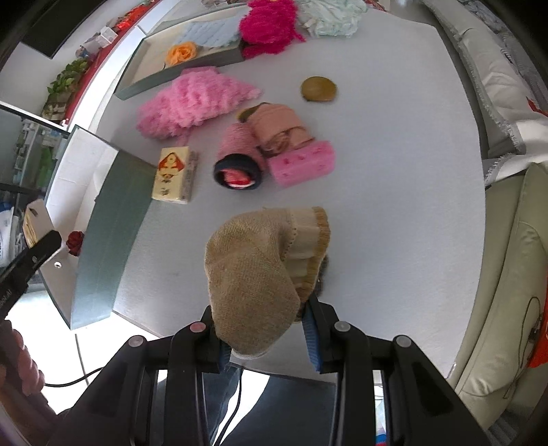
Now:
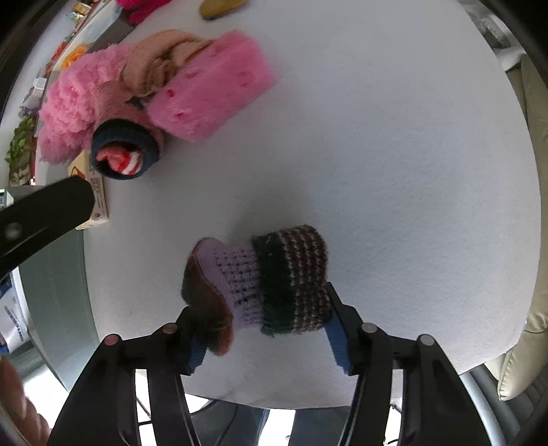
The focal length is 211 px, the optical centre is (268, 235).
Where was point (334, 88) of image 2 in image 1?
[378, 229]
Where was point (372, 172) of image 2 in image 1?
[378, 279]
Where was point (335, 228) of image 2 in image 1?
[352, 300]
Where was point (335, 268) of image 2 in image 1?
[345, 319]
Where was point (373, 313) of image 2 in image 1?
hidden
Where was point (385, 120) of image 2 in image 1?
[394, 254]
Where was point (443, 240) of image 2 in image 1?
[400, 318]
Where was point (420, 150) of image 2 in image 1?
[405, 273]
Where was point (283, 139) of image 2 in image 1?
[344, 250]
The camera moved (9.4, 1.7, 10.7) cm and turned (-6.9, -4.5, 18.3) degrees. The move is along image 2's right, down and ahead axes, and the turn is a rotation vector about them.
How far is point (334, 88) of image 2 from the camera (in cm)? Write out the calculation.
Same point in image 1: (378, 229)
Lens distortion: too large to triangulate
Depth by eye ≈ 10.6 cm
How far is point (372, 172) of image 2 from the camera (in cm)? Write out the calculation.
Same point in image 1: (378, 279)
Lens distortion: too large to triangulate
Depth by eye ≈ 11.0 cm
